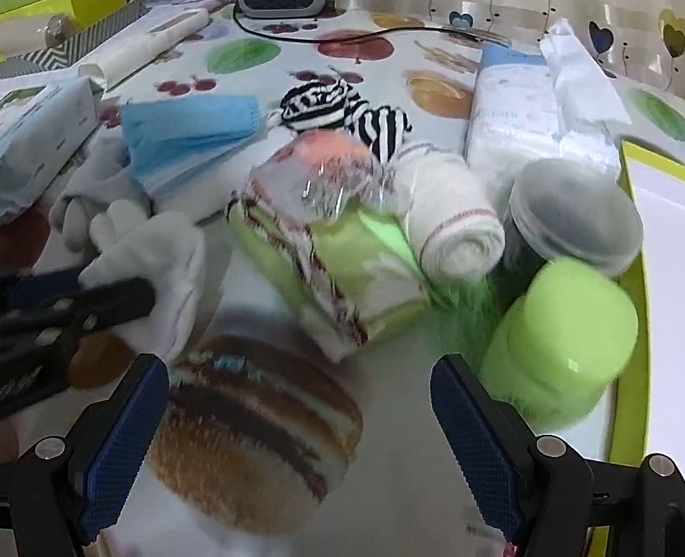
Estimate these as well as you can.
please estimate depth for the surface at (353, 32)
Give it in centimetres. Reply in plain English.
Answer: The distance between the lens and the surface at (353, 32) is 44.0 centimetres.
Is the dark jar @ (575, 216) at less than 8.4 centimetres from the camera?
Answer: no
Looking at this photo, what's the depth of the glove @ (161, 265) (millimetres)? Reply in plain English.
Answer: From the lens, the glove @ (161, 265) is about 175 millimetres away.
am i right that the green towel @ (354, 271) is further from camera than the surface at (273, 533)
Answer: yes
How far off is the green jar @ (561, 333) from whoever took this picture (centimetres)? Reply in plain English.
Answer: The estimated depth of the green jar @ (561, 333) from the camera is 13.2 centimetres.
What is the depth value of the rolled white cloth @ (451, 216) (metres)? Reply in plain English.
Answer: From where the picture was taken, the rolled white cloth @ (451, 216) is about 0.178 metres away.
